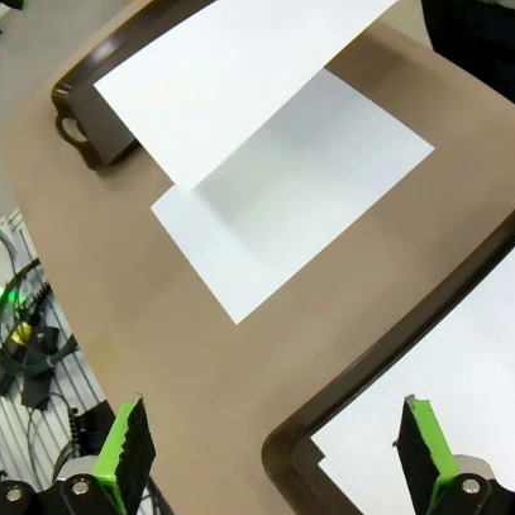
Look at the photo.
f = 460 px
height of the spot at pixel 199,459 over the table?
0.0 inches.

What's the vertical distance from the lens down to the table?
17.5 inches.

